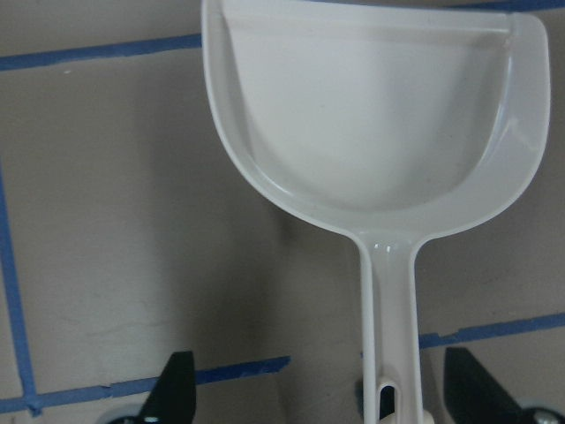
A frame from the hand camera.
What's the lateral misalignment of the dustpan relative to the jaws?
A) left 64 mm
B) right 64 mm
B
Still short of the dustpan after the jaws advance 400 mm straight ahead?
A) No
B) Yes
A
